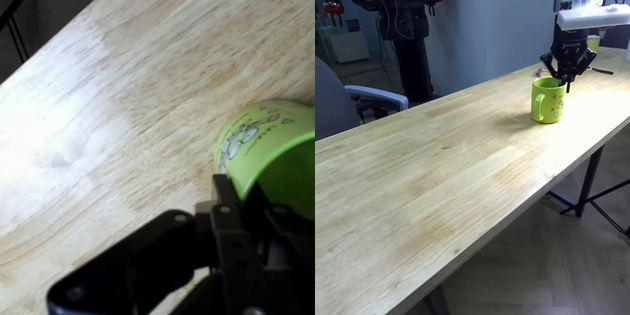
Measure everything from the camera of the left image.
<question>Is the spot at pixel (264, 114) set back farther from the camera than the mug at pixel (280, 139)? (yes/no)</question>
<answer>Yes.</answer>
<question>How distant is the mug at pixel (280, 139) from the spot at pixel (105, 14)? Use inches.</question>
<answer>5.7 in.</answer>
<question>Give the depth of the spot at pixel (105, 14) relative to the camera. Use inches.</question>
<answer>8.4 in.</answer>
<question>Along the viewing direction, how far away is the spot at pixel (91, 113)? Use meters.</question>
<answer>0.234 m.</answer>
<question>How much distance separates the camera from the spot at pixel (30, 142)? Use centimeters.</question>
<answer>24.5 cm.</answer>
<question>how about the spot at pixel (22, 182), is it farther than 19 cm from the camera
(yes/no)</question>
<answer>Yes.</answer>
